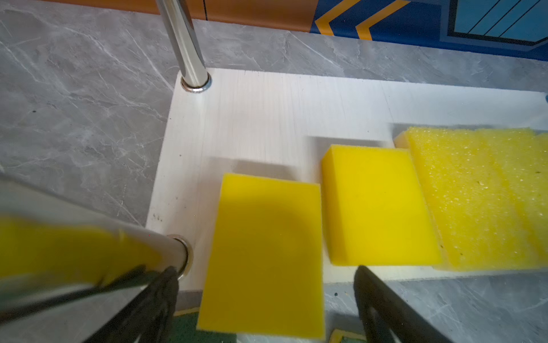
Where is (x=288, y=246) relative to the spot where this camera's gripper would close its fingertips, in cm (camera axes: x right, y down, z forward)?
(1.4, -0.5, 2.6)

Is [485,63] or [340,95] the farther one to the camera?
[485,63]

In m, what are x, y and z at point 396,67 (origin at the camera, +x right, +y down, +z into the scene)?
(0.237, -0.172, 0.350)

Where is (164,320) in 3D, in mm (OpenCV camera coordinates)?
(-44, 61, 82)

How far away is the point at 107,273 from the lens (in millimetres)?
65

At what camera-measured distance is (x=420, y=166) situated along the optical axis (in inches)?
6.57

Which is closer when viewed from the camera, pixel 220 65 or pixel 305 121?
pixel 305 121

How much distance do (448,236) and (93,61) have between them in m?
0.456

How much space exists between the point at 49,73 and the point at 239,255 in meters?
0.363

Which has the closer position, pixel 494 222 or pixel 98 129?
pixel 494 222

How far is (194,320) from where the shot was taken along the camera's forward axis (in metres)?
0.158

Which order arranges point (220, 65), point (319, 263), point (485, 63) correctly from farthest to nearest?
1. point (485, 63)
2. point (220, 65)
3. point (319, 263)

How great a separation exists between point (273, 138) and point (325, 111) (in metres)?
0.066

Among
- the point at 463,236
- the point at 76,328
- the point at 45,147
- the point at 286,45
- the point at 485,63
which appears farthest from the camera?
the point at 485,63

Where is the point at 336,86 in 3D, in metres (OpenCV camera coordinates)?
(0.079, -0.088, 0.221)

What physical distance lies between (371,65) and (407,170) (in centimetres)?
26.5

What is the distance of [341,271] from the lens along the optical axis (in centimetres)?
14.6

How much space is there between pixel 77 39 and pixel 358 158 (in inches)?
16.86

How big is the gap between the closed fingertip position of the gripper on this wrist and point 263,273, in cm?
2.1

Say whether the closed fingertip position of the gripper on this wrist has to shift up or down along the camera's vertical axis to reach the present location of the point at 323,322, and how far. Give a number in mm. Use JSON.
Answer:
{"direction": "down", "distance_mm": 31}

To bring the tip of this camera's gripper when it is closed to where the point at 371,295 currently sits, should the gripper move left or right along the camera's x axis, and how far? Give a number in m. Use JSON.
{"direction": "right", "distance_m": 0.045}

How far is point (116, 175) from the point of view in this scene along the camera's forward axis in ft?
0.725

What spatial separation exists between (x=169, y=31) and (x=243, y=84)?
7.8 cm

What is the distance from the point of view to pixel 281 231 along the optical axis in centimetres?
12.3

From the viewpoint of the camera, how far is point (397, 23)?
37.5cm

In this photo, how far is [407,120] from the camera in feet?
0.698

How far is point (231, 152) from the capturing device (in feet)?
0.572
